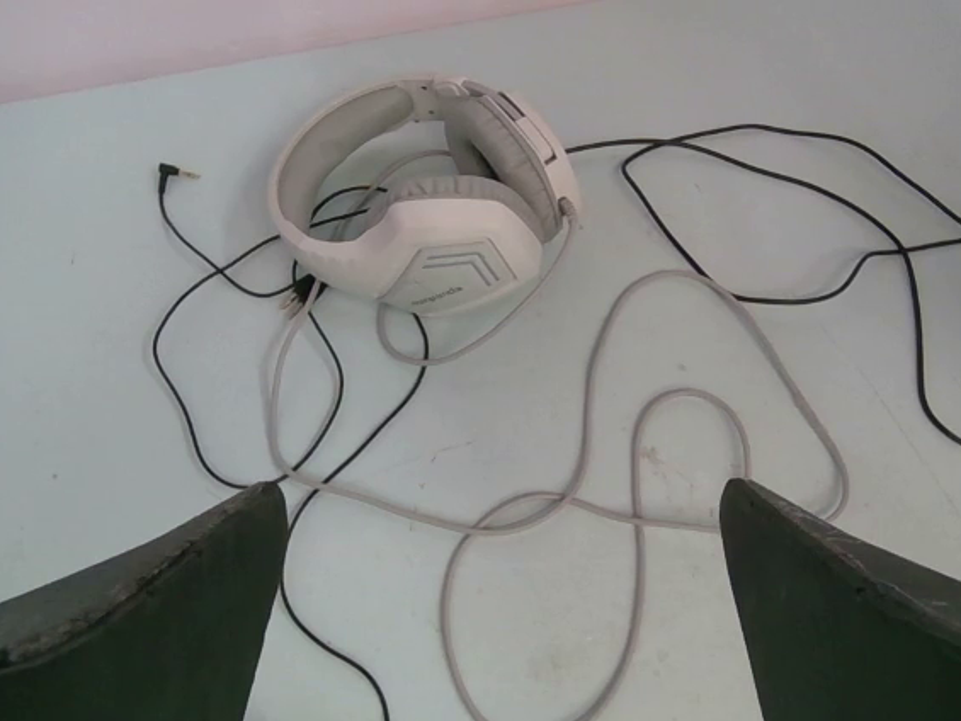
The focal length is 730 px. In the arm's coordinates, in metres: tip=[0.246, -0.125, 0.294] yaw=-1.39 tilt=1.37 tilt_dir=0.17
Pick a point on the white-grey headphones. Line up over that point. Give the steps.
White-grey headphones: at (443, 254)
Spot straight below the gripper: (484, 684)
Offset right in the picture ≈ -0.029 m
Offset up in the picture ≈ 0.231 m
Picture right, in the arm's axes = (cos(yaw), sin(yaw)) = (cos(-1.39), sin(-1.39)) = (0.180, -0.984)
Picture up, in the arm's axes = (-sin(yaw), cos(yaw)) = (0.984, 0.180)
Move = offset right * picture right + offset up * picture up = -0.029 * (0.180, -0.984) + 0.231 * (0.984, 0.180) = (0.222, 0.070) m
Goal = tip + move = (0.246, -0.125) + (0.222, 0.070) = (0.468, -0.055) m
Distance to move = sqrt(0.222^2 + 0.070^2) = 0.233 m
Lined up before moving (within 0.02 m)? 0.233 >= 0.02, so no
